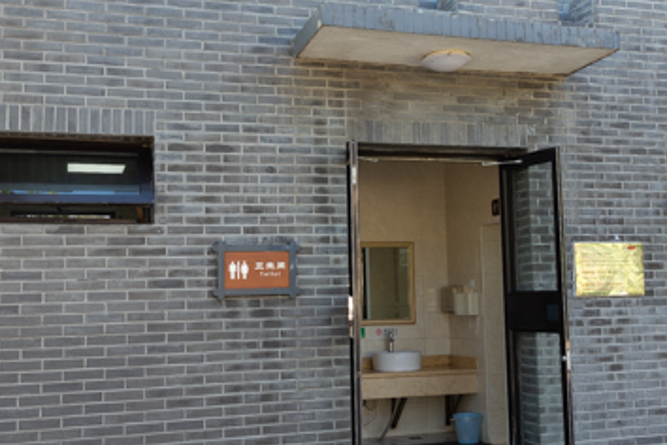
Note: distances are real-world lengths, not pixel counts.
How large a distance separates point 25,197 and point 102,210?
1.53ft

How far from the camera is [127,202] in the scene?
5.29m

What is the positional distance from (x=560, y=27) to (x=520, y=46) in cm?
31

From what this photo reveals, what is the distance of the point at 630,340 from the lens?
621 cm

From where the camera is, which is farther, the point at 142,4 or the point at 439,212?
the point at 439,212

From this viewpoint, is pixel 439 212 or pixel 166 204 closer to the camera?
pixel 166 204

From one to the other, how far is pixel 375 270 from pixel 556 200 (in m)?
3.04

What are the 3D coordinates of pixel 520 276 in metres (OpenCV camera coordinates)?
(1.46, 0.41, 6.34)

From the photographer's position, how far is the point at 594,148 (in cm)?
631

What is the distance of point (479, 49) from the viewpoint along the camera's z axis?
5.48 meters

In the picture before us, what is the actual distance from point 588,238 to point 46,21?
4.13 meters

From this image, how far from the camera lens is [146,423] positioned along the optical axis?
5.27 metres

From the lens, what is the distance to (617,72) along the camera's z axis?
643 cm

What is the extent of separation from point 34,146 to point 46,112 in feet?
0.99

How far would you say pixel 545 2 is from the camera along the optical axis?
20.9ft

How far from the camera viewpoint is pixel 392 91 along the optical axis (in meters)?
5.94

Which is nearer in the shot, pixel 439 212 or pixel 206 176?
pixel 206 176

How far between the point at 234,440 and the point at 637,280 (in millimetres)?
3256

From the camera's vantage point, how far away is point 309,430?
5.53 m

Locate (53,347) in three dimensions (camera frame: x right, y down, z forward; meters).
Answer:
(-1.71, 0.76, 5.18)

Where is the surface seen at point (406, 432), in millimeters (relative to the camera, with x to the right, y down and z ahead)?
(741, 2116, 8360)
